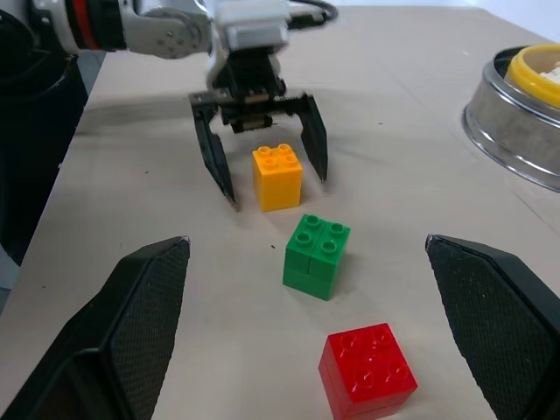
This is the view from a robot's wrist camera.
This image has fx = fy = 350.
Need to know how long the green cube located at (315, 256) is before moving on.
1) 0.046 m
2) 0.101 m
3) 0.217 m

1

Which of the green cube located at (315, 256) and the orange-yellow cube located at (277, 178) is at the greater distance from the camera?
1) the orange-yellow cube
2) the green cube

1

Judging by the image, how wide do you think the green cube located at (315, 256) is?
1) 0.030 m
2) 0.019 m
3) 0.008 m
4) 0.013 m

1

Report the depth value at the red cube located at (367, 368).
1) 0.152 m
2) 0.090 m

1

